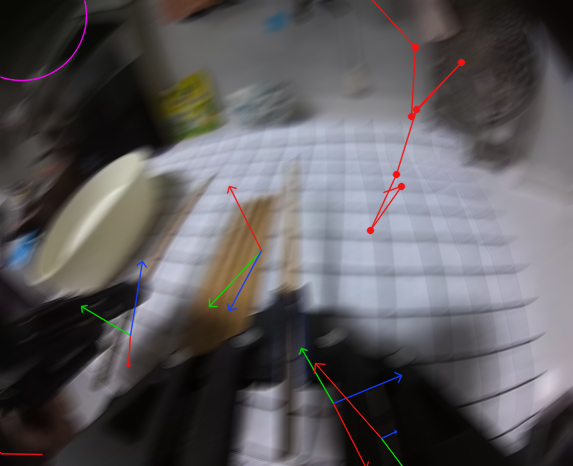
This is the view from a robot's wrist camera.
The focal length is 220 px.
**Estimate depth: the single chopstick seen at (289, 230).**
6.2 inches

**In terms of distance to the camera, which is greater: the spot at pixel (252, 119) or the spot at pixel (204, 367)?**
the spot at pixel (252, 119)

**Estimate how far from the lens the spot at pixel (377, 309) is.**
6.1 inches

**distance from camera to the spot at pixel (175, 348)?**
6.3 inches

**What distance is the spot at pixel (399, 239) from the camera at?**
7.6 inches

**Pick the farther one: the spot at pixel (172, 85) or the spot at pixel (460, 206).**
the spot at pixel (172, 85)

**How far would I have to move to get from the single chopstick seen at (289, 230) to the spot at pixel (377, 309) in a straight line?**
3.6 inches

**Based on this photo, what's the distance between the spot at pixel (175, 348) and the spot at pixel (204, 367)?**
5.0 inches

